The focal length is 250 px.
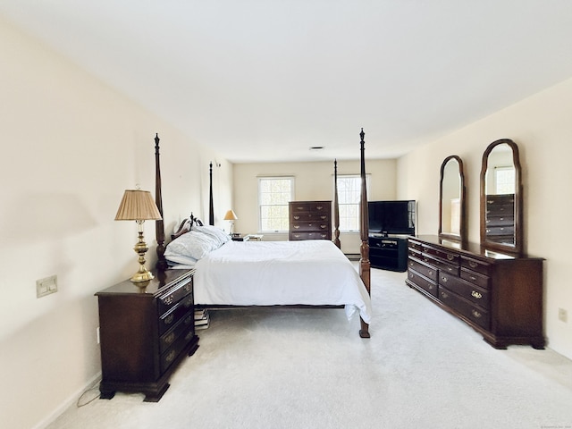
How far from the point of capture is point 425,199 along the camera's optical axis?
4.75 meters

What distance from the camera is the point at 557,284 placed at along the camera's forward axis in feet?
7.59

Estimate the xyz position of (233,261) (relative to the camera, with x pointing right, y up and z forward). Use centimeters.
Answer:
(-57, -51, 274)

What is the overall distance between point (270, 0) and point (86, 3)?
95cm

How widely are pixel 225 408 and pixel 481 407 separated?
5.67 ft

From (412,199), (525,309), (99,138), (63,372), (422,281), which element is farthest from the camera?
(412,199)

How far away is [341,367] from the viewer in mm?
2137

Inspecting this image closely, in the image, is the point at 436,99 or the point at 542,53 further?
the point at 436,99

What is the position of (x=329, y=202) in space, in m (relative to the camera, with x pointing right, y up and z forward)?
(1.00, 0.28, 5.79)

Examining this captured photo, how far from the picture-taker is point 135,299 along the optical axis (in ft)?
6.02

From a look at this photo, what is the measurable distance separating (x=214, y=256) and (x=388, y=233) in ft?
12.8

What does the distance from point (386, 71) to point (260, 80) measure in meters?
1.04

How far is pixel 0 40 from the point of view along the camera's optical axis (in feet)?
4.60

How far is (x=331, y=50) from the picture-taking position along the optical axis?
1752 millimetres

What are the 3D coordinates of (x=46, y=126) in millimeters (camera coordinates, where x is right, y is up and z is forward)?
(-1552, 569, 1628)

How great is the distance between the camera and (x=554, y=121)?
232 cm

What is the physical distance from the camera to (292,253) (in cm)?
319

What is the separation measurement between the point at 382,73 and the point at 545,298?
2625mm

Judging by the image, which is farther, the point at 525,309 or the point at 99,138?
the point at 525,309

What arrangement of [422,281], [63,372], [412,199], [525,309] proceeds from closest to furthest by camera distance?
[63,372]
[525,309]
[422,281]
[412,199]

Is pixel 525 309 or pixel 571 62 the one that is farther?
pixel 525 309

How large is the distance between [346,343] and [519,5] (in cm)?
277

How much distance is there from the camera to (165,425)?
159cm
